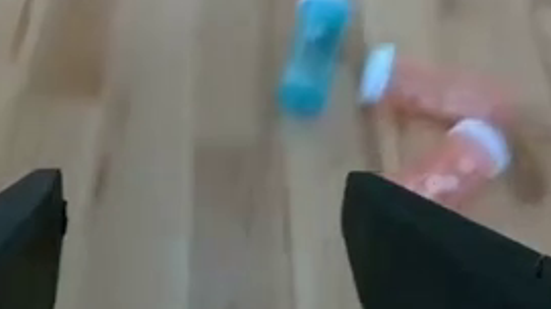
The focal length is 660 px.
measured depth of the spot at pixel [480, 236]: 3.5 inches
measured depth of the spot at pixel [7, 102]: 11.9 inches
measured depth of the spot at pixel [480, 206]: 12.4 inches
